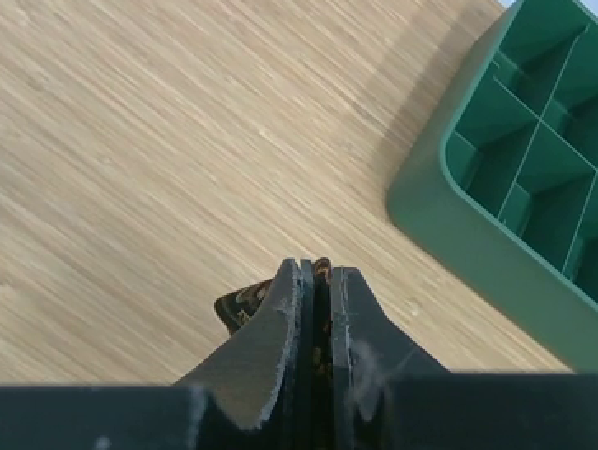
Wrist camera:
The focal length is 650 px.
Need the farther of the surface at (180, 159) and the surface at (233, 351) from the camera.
the surface at (180, 159)
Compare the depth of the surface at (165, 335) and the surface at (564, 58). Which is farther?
the surface at (564, 58)
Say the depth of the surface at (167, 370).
36.3 cm
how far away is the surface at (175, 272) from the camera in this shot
38.2 cm
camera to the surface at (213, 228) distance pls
40.0 cm
